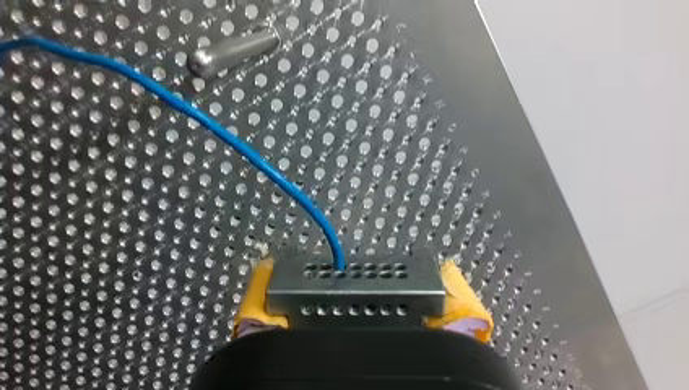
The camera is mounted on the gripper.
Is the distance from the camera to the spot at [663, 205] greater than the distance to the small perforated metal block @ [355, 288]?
Yes.

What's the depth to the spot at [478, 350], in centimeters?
8.4 centimeters.

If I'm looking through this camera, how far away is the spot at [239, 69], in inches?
13.7 inches.

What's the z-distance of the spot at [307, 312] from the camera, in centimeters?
11.1 centimeters.

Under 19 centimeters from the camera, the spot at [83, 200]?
No.

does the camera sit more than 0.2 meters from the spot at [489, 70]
Yes.

